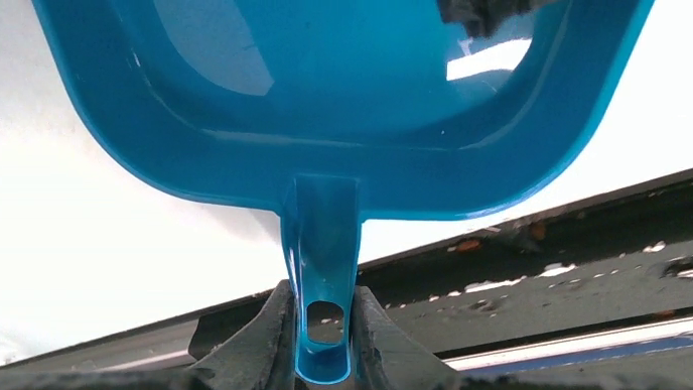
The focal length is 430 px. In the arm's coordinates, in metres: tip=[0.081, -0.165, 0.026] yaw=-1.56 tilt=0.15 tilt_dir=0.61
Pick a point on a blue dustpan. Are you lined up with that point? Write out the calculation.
Blue dustpan: at (330, 113)
Spot straight below the gripper: (334, 254)
Error right in the image ≈ -0.001 m
Error up in the image ≈ 0.058 m
Image right, in the arm's axes = (cos(yaw), sin(yaw)) = (cos(-1.56), sin(-1.56)) = (0.011, -1.000)
Image up, in the arm's axes = (-sin(yaw), cos(yaw)) = (1.000, 0.011)
Move = error right · image right + error up · image up = -0.001 · (0.011, -1.000) + 0.058 · (1.000, 0.011) = (0.058, 0.002) m
New position = tip + move = (0.081, -0.165) + (0.058, 0.002) = (0.139, -0.163) m
Distance to move = √(0.058² + 0.002²) = 0.058 m
Lined up (within 0.02 m)? 0.058 ≥ 0.02, so no
